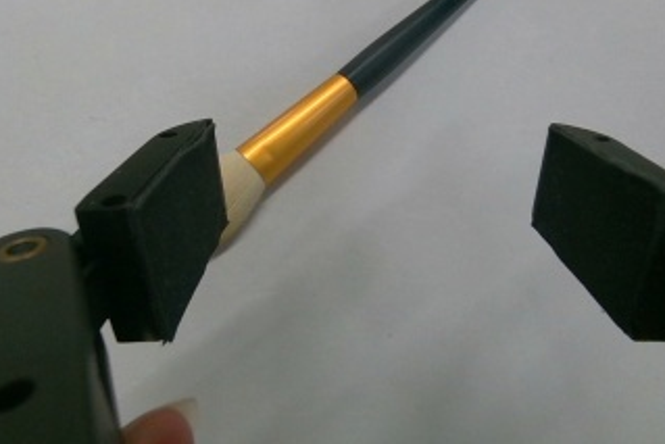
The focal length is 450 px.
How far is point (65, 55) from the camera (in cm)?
18.2
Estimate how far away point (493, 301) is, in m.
0.141
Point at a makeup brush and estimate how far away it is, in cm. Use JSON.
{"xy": [255, 165], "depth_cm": 14.9}
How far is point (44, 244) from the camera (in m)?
0.072
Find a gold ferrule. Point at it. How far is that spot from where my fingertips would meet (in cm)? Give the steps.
Where the fingertips would meet: at (374, 174), depth ≈ 10.8 cm
Gold ferrule: at (284, 138), depth ≈ 15.3 cm
Forward = object depth − fingertip depth = 15.3 − 10.8 = 4.5 cm
Right of the fingertips ≈ -2.8 cm
Down from the fingertips ≈ -1.4 cm
Total distance = √(forward² + right² + down²) = √(4.5² + (-2.8)² + (-1.4)²) = 5.5 cm
